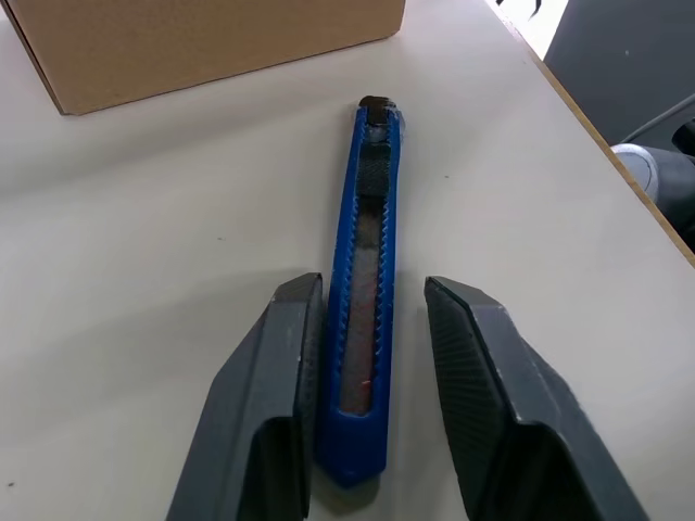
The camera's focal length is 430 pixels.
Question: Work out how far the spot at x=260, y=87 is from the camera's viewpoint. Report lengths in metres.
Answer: 0.167

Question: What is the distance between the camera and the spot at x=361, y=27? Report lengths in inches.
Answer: 6.7

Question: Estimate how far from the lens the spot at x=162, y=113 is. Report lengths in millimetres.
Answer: 155

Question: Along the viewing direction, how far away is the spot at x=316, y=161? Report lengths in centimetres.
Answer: 14.0

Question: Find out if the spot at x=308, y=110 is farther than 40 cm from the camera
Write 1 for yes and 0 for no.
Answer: 0

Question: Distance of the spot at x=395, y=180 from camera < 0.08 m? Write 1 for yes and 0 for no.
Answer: 0

